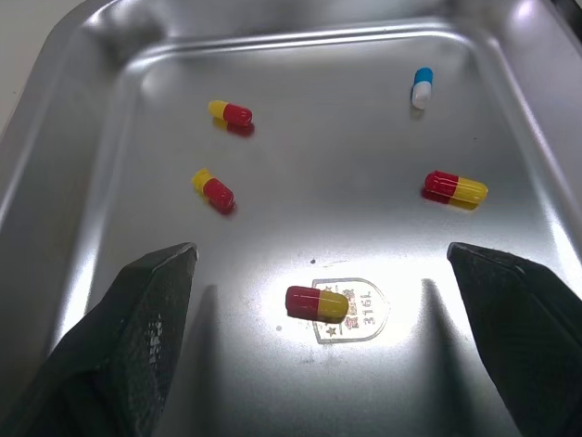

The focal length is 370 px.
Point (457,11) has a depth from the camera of 15.9 cm.
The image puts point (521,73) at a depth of 14.0 cm.
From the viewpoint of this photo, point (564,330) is 6.0 cm away.
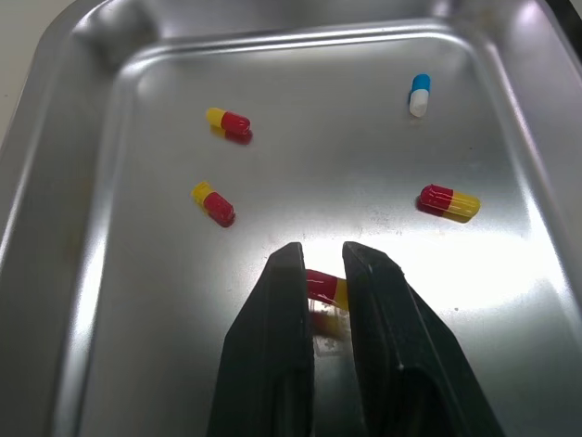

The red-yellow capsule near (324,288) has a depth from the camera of 11.2 cm.
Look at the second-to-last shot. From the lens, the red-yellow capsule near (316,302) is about 11.0 cm away.
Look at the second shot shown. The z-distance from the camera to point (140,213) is 13.7 cm.
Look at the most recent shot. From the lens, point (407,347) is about 6.1 cm away.
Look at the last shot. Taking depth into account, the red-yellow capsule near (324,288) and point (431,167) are 6.4 cm apart.
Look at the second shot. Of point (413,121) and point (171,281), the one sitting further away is point (413,121).
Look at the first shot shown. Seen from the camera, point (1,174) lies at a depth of 11.1 cm.
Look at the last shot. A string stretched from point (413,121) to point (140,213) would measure 11.3 cm.
